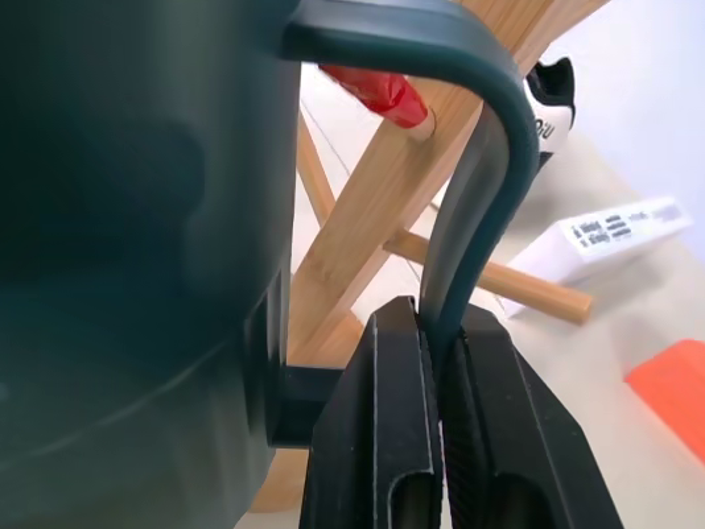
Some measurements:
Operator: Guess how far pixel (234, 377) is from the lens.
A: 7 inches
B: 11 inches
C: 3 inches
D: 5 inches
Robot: C
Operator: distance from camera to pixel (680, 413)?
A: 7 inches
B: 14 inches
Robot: B
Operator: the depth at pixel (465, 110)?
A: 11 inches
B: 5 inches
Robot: B
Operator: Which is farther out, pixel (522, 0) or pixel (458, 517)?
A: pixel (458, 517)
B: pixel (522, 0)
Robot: B
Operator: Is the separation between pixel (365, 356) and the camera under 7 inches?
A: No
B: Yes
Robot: B
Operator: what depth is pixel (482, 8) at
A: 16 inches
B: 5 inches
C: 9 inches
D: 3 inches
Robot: B
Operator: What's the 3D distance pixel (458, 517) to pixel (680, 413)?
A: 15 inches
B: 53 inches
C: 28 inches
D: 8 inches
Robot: A
